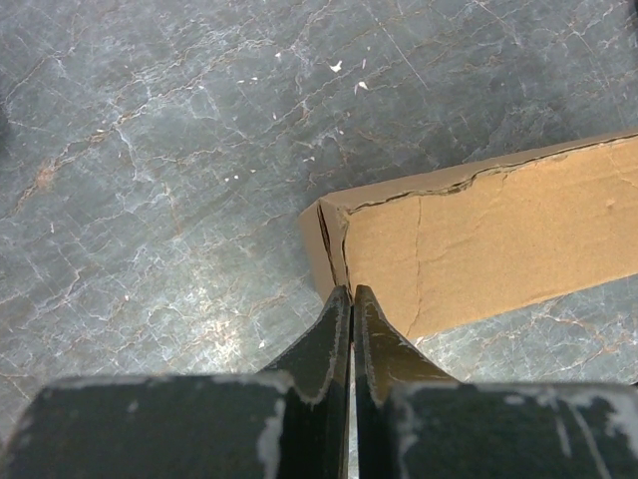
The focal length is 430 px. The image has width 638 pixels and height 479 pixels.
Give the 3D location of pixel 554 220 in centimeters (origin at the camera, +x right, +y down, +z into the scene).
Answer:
(9.9, -0.8, 17.2)

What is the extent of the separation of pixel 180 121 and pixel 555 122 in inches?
12.33

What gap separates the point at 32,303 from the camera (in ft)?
1.09

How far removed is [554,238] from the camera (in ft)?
0.56

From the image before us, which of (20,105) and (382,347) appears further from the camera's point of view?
(20,105)

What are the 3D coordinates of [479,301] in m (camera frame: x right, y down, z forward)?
(0.066, 0.025, 0.171)

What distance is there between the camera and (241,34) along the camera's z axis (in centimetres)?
33.7

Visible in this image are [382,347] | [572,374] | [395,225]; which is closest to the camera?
[382,347]

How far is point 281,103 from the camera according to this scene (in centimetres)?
34.1

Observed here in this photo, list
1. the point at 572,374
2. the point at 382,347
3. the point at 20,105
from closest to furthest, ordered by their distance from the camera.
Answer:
the point at 382,347
the point at 20,105
the point at 572,374

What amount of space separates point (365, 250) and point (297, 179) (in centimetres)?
19.2

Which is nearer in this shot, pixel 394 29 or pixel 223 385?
pixel 223 385

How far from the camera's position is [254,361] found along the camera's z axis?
34.5 cm

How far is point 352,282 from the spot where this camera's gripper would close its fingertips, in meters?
0.02

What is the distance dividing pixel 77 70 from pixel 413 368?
13.74 inches

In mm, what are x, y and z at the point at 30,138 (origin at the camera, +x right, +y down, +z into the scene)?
(-206, -73, 328)

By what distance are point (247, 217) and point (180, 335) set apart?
10.4 centimetres

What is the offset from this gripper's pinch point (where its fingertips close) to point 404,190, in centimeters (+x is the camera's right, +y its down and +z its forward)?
(2.2, -3.9, 2.0)

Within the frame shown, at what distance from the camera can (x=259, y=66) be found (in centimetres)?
33.9

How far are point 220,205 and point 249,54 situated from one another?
4.66 inches

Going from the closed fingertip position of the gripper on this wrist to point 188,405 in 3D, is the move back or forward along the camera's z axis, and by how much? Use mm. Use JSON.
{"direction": "back", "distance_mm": 116}

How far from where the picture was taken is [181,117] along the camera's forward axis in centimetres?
33.6

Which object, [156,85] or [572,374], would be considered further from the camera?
[572,374]

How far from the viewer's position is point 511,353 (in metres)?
0.36

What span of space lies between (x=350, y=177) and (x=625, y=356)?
1.000 feet

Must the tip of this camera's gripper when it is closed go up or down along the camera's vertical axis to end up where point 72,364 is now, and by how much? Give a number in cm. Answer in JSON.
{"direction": "down", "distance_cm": 7.4}

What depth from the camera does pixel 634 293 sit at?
1.219ft
